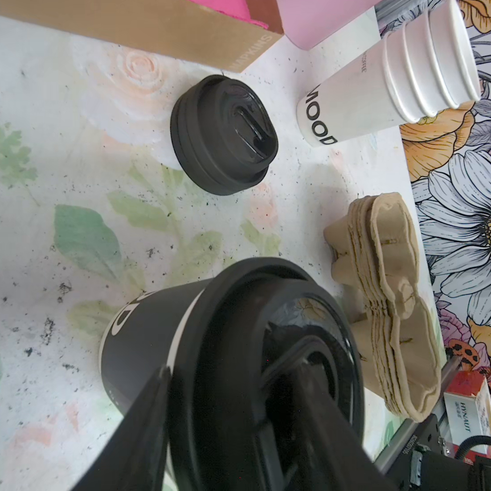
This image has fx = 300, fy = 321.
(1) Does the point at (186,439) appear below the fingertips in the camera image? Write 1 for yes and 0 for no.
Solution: 1.
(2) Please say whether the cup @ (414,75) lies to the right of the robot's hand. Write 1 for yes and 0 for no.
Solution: 1
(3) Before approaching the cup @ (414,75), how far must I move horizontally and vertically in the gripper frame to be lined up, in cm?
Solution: Right 15.7 centimeters and up 7.2 centimeters.
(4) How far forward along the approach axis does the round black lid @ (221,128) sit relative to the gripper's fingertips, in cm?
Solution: Approx. 15.5 centimeters.
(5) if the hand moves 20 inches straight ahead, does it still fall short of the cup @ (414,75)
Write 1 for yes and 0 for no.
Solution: 0
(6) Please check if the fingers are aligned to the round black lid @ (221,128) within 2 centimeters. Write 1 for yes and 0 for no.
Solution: 0
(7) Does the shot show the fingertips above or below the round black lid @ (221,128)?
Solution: Below.
